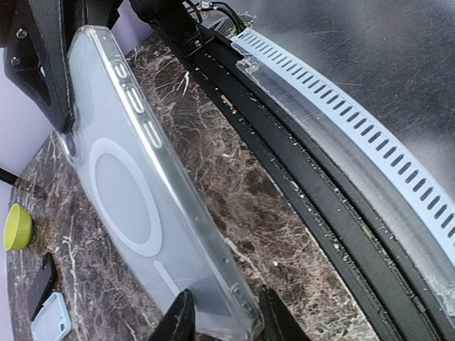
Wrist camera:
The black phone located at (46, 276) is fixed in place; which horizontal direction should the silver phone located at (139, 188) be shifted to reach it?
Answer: Left.
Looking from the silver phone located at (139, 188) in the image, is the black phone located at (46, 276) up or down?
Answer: Down.
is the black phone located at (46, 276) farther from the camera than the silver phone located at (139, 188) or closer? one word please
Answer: Farther.
